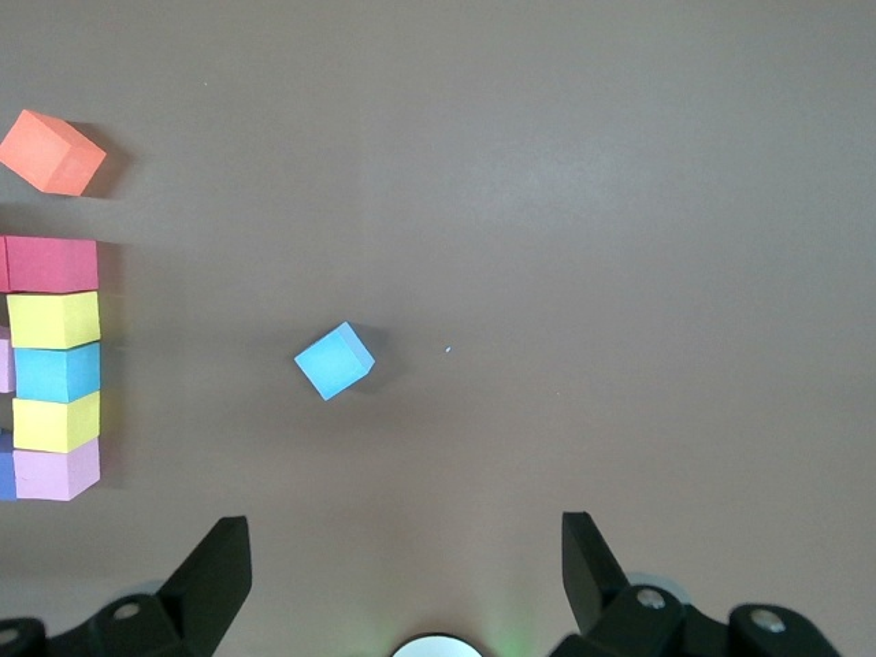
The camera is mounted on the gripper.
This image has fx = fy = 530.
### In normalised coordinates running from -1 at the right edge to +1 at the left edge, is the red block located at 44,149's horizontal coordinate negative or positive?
positive

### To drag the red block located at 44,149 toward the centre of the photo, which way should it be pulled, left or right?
right

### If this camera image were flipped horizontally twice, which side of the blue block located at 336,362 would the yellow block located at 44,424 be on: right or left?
left

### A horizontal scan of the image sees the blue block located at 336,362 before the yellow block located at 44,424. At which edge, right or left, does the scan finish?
left

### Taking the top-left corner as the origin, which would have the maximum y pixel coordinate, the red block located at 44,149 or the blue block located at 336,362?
the blue block

